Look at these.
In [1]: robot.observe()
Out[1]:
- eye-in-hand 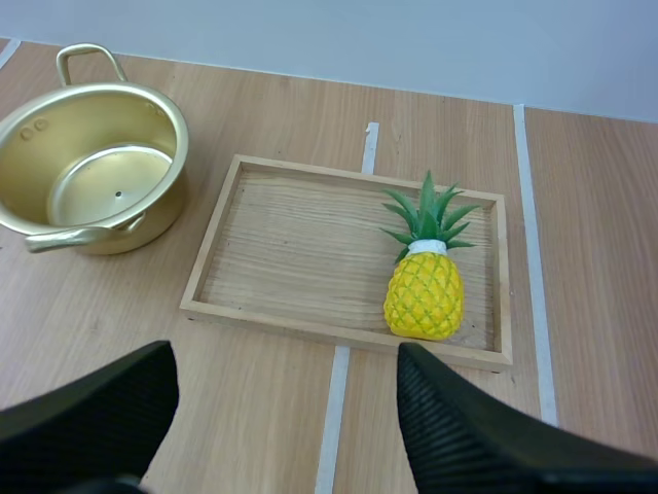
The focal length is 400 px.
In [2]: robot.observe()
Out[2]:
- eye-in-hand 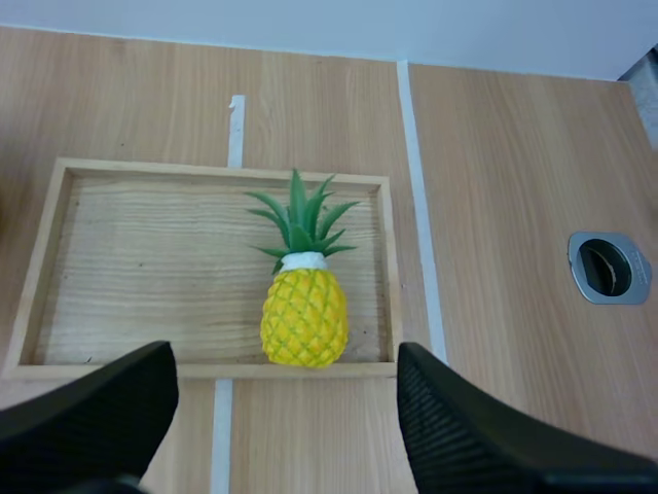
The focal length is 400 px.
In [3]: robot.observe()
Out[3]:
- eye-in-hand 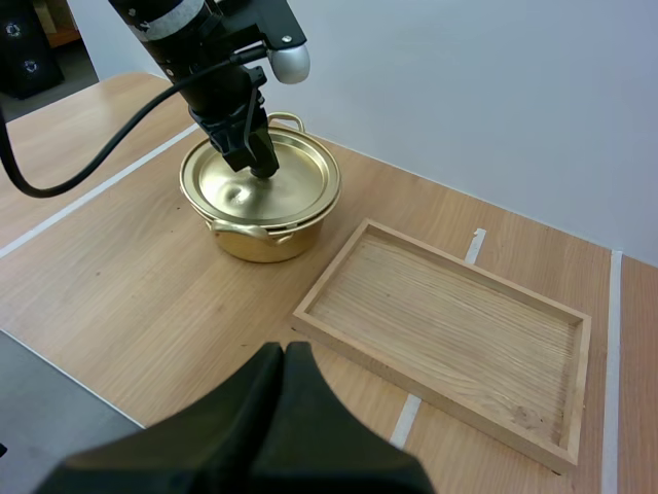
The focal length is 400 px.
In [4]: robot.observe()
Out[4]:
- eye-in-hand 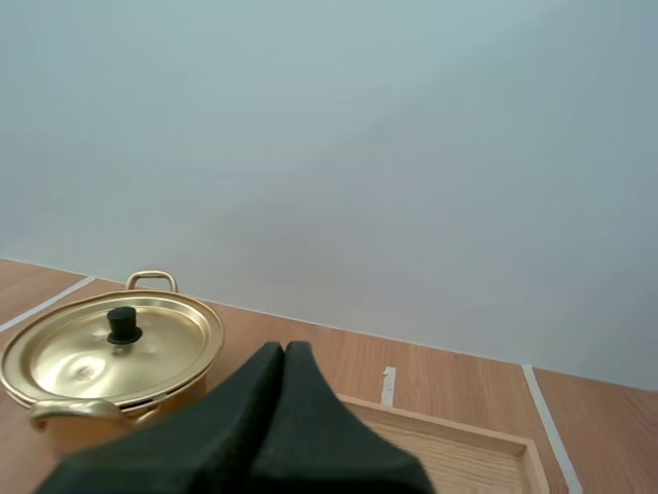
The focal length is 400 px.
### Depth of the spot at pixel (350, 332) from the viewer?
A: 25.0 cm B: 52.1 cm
B

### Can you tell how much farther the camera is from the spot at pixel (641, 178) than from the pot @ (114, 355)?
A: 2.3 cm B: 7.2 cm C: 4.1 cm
B

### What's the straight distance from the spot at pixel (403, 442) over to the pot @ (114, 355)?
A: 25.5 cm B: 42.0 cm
A

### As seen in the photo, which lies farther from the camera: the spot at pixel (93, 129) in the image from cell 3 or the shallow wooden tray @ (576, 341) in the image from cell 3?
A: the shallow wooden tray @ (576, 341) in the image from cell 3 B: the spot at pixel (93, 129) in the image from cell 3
B

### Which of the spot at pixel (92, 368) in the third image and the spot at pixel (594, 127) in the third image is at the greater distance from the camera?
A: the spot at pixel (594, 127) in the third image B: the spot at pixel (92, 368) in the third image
A

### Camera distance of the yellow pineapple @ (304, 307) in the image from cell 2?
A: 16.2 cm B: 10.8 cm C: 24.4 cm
C

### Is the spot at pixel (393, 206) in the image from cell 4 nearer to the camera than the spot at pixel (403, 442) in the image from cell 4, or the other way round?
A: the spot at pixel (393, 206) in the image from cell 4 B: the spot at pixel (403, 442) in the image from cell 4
B

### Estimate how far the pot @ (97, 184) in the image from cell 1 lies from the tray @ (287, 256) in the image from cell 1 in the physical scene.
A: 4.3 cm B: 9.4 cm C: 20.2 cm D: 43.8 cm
C

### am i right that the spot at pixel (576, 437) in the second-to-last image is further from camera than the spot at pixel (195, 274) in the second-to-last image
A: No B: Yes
A

